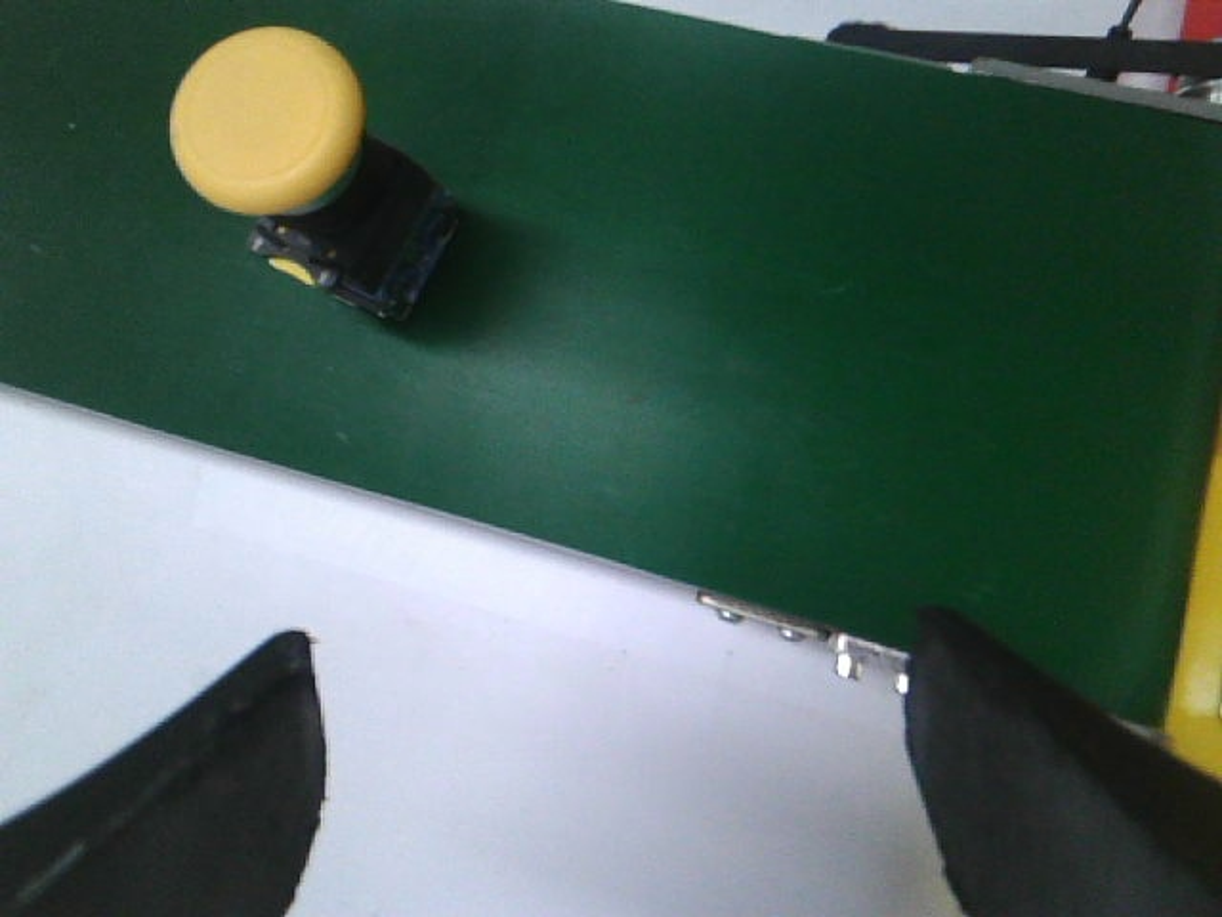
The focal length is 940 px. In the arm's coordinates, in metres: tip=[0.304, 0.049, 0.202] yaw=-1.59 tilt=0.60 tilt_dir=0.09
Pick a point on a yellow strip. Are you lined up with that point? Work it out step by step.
Yellow strip: at (1203, 591)
Going straight down, the gripper lands at: (670, 677)
Gap right in the image: about 0.131 m
Gap up in the image: about 0.019 m
Image right, in the arm's axes = (cos(yaw), sin(yaw)) = (cos(-1.59), sin(-1.59)) = (-0.019, -1.000)
Image up, in the arm's axes = (-sin(yaw), cos(yaw)) = (1.000, -0.019)
Move = gap right * image right + gap up * image up = 0.131 * (-0.019, -1.000) + 0.019 * (1.000, -0.019) = (0.017, -0.131) m
Target = tip + move = (0.304, 0.049) + (0.017, -0.131) = (0.321, -0.082) m
Distance to move = sqrt(0.017^2 + (-0.131)^2) = 0.132 m
Lined up (within 0.02 m)? 0.132 >= 0.02, so no
